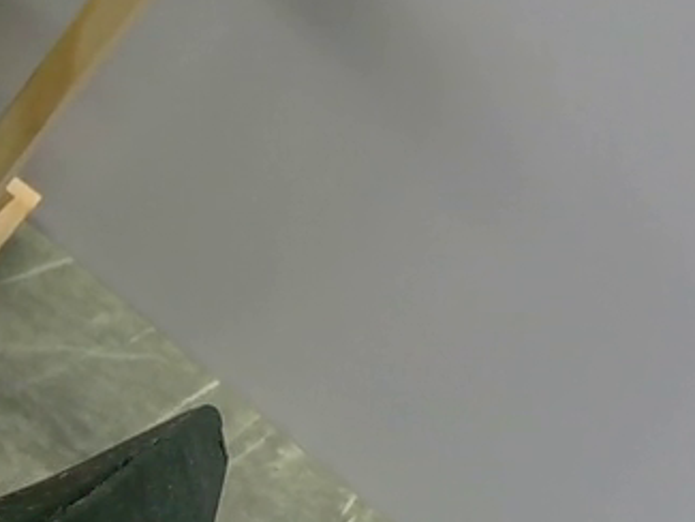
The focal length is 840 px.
What's the camera depth reading for the point at (146, 471)? Answer: About 12.3 centimetres
How far is the point at (390, 292) away from the point at (477, 204)? Answer: About 10.4 centimetres
How far from the point at (90, 377) is the point at (475, 379)? Answer: About 29.0 centimetres
how far apart the point at (634, 75) and the point at (90, 279) Answer: About 44.7 centimetres
does the camera sit more than 100 centimetres from the point at (477, 204)
(yes/no) Answer: No
